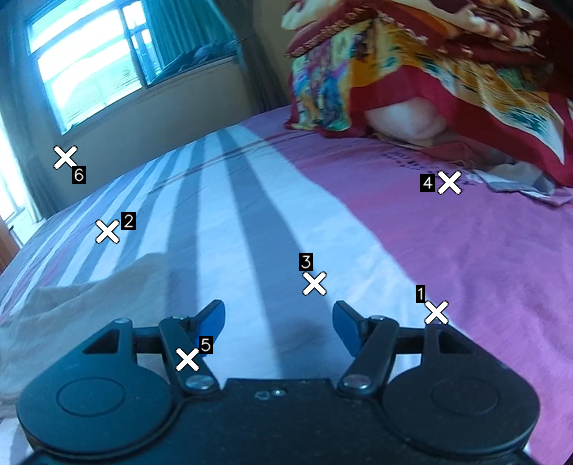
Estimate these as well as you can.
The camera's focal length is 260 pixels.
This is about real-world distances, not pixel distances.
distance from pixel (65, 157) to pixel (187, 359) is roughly 236.5 cm
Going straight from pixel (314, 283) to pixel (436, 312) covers 10.1 cm.
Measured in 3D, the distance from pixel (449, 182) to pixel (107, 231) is 63.6 cm.
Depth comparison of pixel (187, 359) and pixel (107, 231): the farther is pixel (107, 231).
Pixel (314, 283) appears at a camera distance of 21.8 cm.
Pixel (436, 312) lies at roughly 15.9 cm from the camera.
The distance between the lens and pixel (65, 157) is 155.9 cm.
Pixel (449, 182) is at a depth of 29.1 cm.
